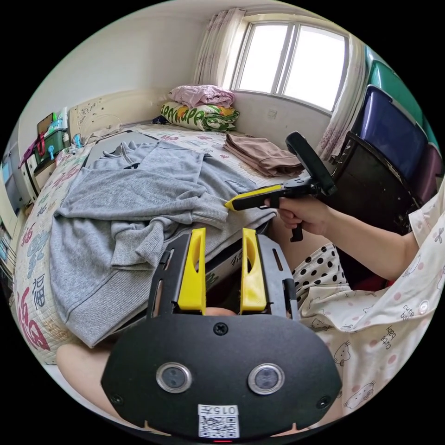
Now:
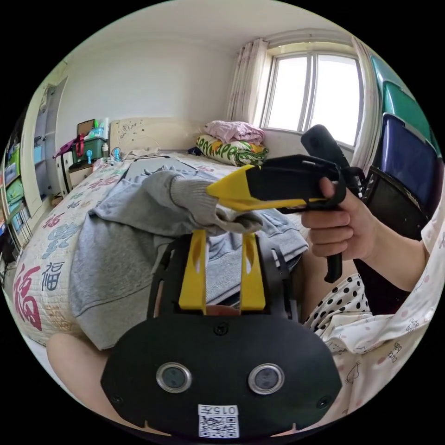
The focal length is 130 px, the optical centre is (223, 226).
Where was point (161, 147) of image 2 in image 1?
[123, 122]
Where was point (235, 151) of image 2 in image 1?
[202, 115]
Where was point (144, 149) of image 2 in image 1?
[105, 128]
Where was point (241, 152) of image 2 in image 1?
[209, 116]
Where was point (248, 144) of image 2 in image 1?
[216, 107]
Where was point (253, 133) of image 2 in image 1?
[222, 96]
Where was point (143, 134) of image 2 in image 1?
[103, 112]
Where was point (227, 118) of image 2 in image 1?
[193, 82]
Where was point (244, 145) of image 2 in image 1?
[211, 108]
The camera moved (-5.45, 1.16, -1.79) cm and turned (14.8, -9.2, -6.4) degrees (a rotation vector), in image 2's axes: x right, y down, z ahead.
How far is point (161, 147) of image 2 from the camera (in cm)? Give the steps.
Same point in image 1: (123, 122)
Lens distortion: too large to triangulate
Depth by eye ≈ 206.8 cm
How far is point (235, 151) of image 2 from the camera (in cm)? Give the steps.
Same point in image 1: (202, 115)
Lens distortion: too large to triangulate
Depth by eye ≈ 151.2 cm
